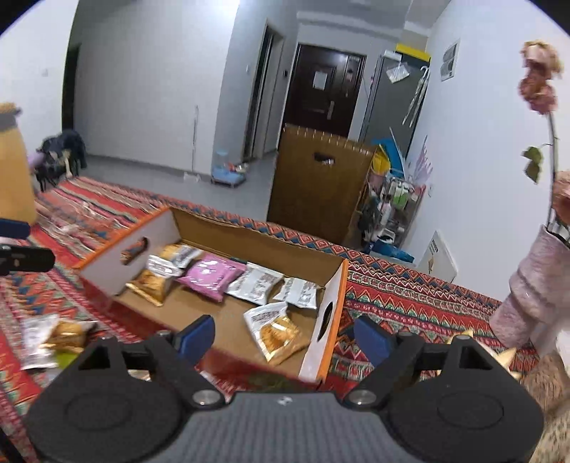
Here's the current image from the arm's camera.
| the surface at [472, 88] ↔ the surface at [186, 44] distance | 2.667 m |
| camera range to the surface at [247, 439] | 0.043 m |
| closest between the surface at [472, 88] and the surface at [186, 44] | the surface at [472, 88] |
| the surface at [201, 383] depth from viewpoint | 0.061 m |
| estimated 3D distance, the surface at [237, 222] to the surface at [285, 62] | 4.216 m |
| 3D distance between the surface at [385, 224] and the surface at [201, 383] | 2.001 m |
| the surface at [385, 224] range from camera | 1.890 m |
